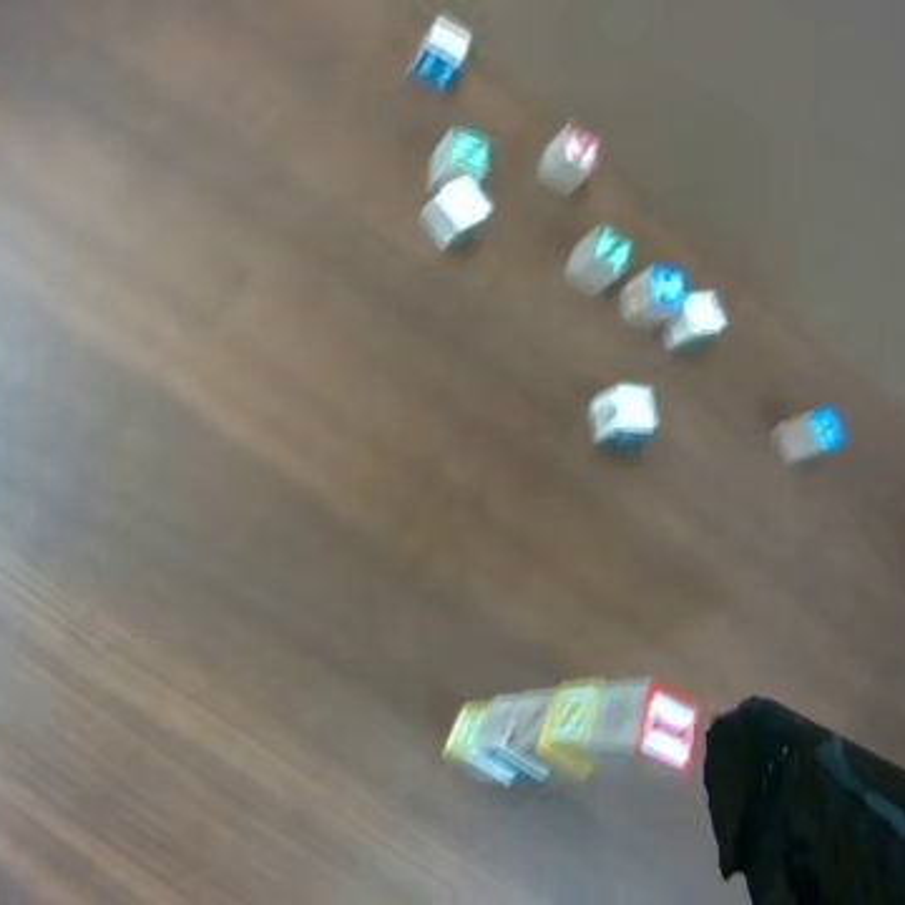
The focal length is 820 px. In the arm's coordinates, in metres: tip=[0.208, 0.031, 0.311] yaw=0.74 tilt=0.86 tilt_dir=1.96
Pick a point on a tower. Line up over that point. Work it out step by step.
Tower: pixel (571, 732)
Spot straight below the gripper: (72, 736)
Error right in the picture: about 0.204 m
Error up in the picture: about 0.004 m
Picture right, in the arm's axes = (cos(yaw), sin(yaw)) = (cos(0.74), sin(0.74)) = (0.738, 0.674)
Picture up, in the arm's axes = (-sin(yaw), cos(yaw)) = (-0.674, 0.738)
Move = error right * picture right + error up * picture up = 0.204 * (0.738, 0.674) + 0.004 * (-0.674, 0.738) = (0.148, 0.140) m
Goal = tip + move = (0.208, 0.031) + (0.148, 0.140) = (0.356, 0.171) m
Length of the move = sqrt(0.148^2 + 0.140^2) = 0.204 m
Already lined up (within 0.02 m)? 0.204 >= 0.02, so no
